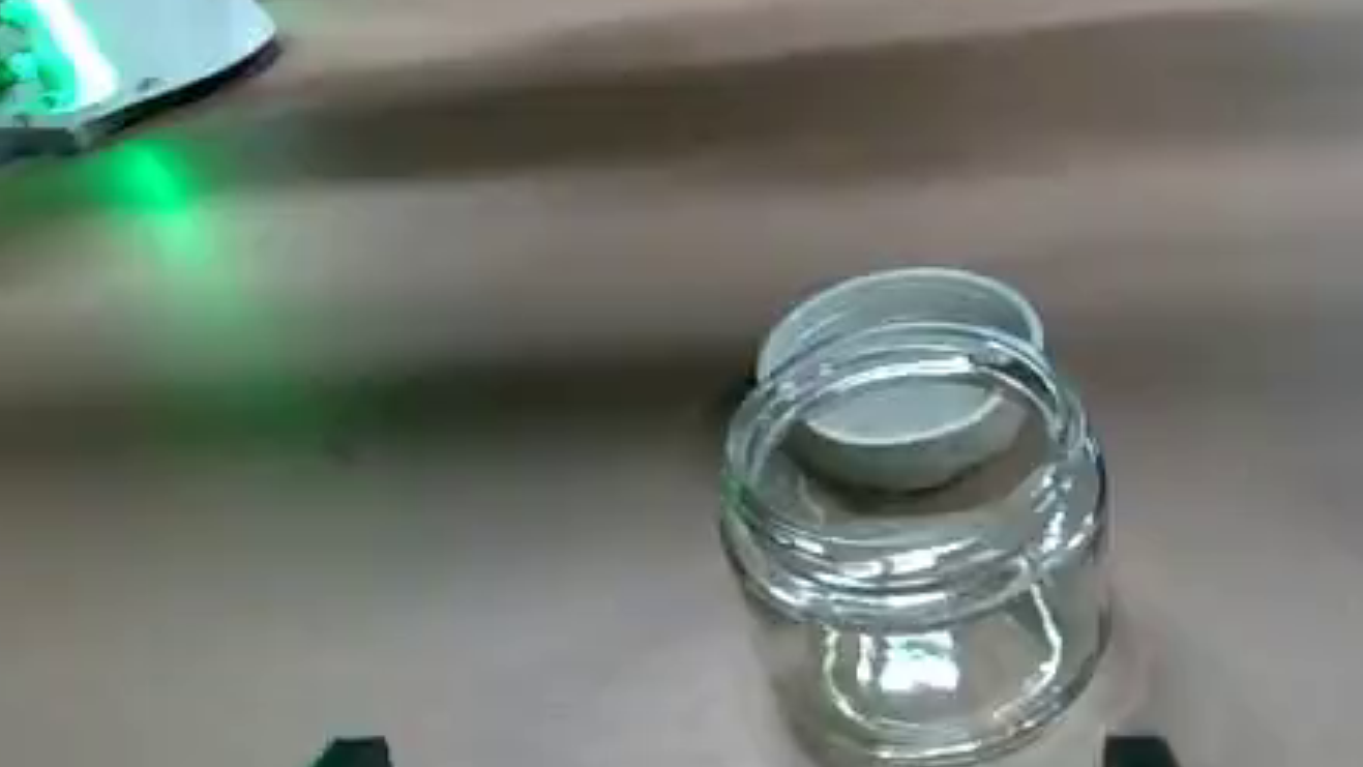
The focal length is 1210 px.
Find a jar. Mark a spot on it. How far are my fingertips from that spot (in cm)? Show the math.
Where the fingertips would meet: at (757, 752), depth ≈ 15.6 cm
Jar: at (932, 622), depth ≈ 23.6 cm
Forward = object depth − fingertip depth = 23.6 − 15.6 = 8.0 cm
Right of the fingertips ≈ 3.0 cm
Down from the fingertips ≈ 0.3 cm
Straight-line distance = √(forward² + right² + down²) = √(8.0² + 3.0² + 0.3²) = 8.5 cm
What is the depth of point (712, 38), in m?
0.66
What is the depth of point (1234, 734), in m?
0.26
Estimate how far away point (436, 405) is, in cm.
41.3
